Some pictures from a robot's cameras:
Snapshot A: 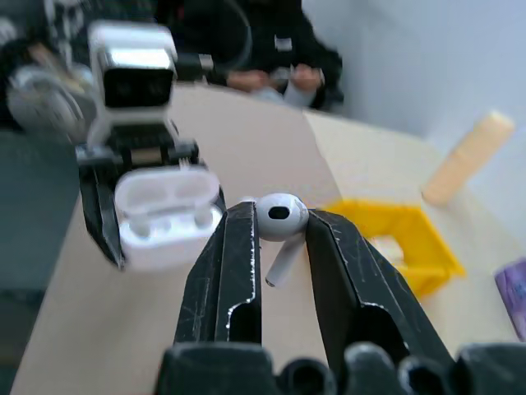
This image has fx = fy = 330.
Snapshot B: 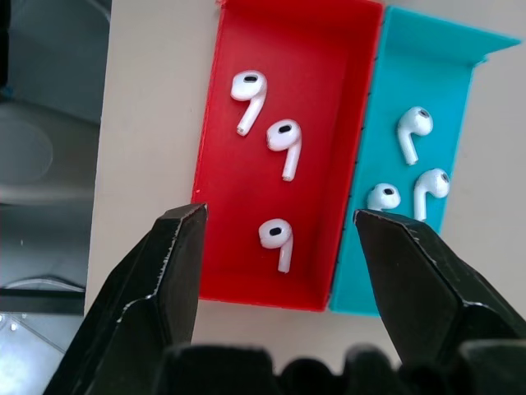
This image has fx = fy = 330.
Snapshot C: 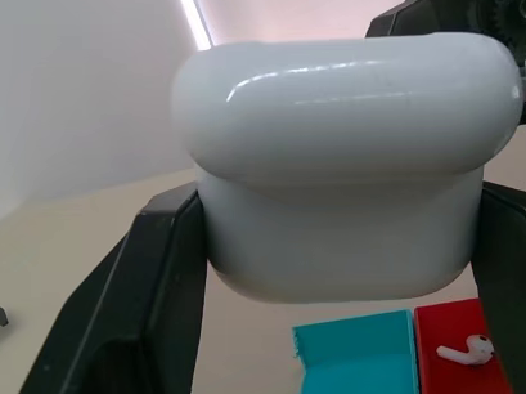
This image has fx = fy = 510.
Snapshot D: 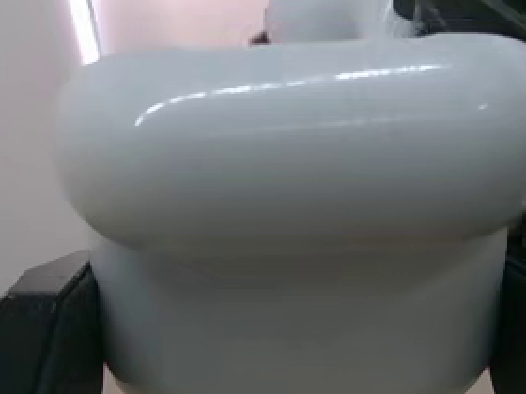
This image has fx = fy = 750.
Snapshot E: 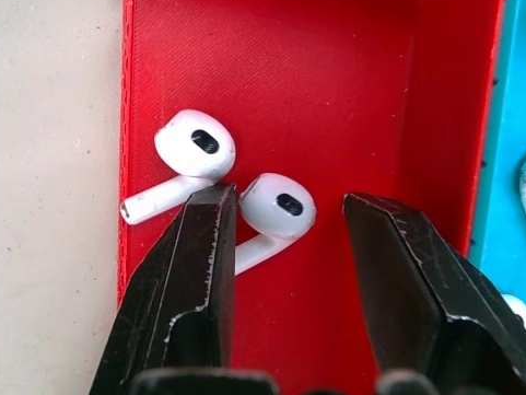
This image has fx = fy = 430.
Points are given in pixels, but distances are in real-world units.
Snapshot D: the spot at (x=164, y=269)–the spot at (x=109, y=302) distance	10 millimetres
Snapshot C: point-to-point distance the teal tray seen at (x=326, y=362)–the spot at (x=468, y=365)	79 millimetres
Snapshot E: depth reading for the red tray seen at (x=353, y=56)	107 millimetres
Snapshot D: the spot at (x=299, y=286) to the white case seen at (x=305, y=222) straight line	15 millimetres
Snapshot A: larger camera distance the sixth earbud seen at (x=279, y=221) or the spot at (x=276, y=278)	The spot at (x=276, y=278)
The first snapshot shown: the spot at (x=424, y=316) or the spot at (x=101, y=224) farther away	The spot at (x=101, y=224)
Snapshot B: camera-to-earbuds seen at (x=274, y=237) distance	176 millimetres
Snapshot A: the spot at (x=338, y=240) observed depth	73 millimetres
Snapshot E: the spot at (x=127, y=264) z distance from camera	111 millimetres
